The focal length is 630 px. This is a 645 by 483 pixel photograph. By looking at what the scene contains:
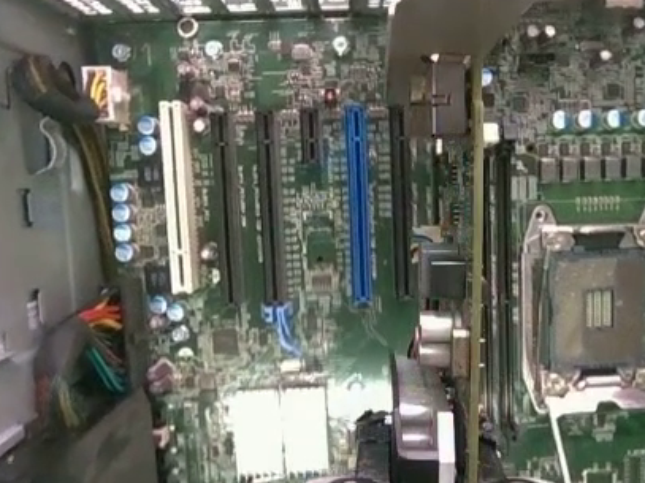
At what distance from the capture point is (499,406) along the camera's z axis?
298mm

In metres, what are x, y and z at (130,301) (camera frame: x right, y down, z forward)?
(-0.085, 0.027, 0.289)

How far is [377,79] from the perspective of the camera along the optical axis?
0.956 ft

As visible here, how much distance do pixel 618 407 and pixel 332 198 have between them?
0.17 meters

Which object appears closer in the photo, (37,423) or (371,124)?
(37,423)

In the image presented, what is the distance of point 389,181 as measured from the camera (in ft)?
0.96

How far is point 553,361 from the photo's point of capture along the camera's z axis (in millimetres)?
294

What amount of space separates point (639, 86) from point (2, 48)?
0.27m

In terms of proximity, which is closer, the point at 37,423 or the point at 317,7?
the point at 37,423

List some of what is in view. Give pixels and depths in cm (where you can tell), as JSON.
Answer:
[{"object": "CPU socket", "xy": [598, 306], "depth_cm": 29.3}, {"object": "gpu", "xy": [469, 260]}]

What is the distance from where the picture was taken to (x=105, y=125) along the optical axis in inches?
11.72

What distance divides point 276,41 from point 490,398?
198 millimetres

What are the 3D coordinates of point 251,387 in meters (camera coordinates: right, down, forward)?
(-0.034, 0.070, 0.305)

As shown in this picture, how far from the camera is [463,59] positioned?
123 millimetres

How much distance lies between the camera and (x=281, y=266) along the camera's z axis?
29.7cm

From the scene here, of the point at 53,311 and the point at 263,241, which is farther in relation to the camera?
the point at 263,241

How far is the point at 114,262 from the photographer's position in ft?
0.99

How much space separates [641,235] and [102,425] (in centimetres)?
24.9
